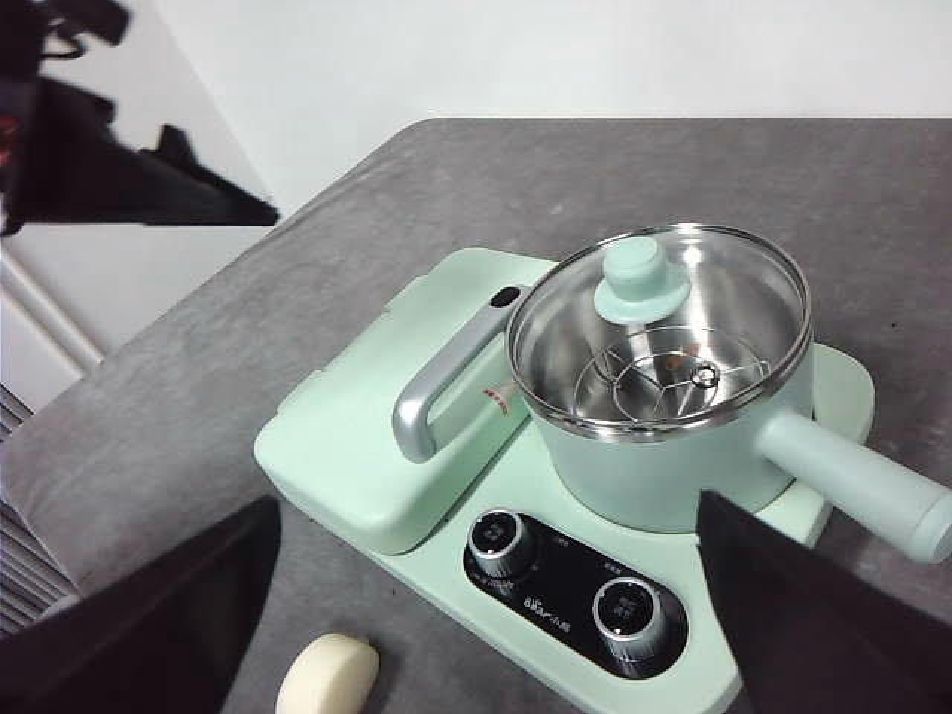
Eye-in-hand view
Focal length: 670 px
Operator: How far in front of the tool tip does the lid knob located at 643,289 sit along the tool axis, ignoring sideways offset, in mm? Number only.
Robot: 213
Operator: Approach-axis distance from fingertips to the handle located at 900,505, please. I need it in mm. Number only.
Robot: 120
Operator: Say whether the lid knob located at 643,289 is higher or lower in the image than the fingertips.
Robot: higher
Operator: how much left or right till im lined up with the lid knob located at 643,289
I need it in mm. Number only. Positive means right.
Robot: 75
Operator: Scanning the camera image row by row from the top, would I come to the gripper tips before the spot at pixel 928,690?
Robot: yes
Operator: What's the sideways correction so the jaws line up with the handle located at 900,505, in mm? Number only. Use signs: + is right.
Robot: 160
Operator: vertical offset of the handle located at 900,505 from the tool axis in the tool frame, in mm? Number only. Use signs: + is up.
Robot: -78
